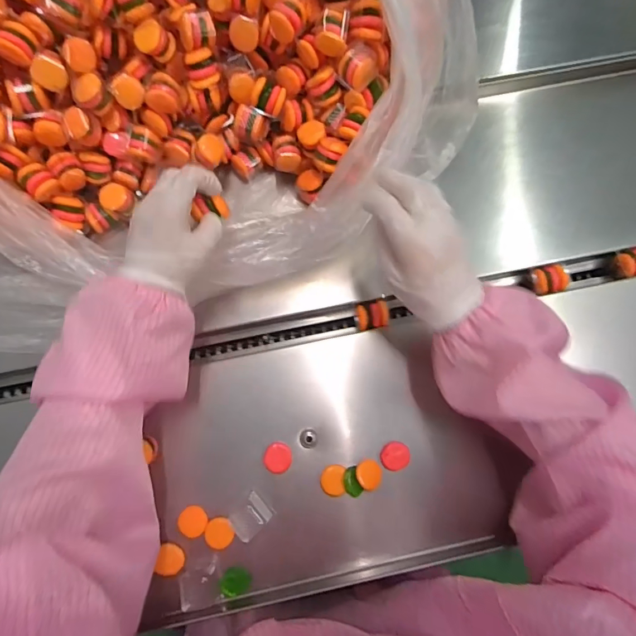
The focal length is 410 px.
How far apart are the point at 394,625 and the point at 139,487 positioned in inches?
9.99

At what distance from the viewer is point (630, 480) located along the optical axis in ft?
0.97

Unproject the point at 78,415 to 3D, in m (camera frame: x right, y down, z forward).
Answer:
(-0.179, 0.073, 0.306)

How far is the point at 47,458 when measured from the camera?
293 millimetres

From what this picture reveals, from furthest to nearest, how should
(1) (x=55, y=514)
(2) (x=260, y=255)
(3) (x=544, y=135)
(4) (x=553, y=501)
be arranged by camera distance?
(3) (x=544, y=135) → (2) (x=260, y=255) → (4) (x=553, y=501) → (1) (x=55, y=514)

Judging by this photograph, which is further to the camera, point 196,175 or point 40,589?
point 196,175

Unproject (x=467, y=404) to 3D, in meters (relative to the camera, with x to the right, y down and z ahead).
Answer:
(0.123, 0.071, 0.337)

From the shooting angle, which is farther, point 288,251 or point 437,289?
point 288,251

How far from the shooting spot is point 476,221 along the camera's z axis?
3.998 feet

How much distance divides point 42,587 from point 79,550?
40 mm

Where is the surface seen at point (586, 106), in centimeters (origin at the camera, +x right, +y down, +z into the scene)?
(54.1, -42.6, 82.6)

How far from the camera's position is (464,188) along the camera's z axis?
1208 millimetres

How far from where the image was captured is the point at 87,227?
452 mm

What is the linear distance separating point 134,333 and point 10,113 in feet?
0.86

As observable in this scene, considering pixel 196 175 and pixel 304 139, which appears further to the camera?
pixel 304 139

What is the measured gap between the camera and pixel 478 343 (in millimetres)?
312

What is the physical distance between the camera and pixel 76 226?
0.43 meters

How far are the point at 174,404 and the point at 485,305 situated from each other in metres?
0.32

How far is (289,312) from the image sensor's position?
0.47 metres

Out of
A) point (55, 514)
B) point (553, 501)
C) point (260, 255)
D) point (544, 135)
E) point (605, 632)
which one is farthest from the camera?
point (544, 135)

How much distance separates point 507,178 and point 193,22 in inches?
37.08

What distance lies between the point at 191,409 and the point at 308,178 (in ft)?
0.91

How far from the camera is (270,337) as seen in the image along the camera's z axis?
1.580 feet
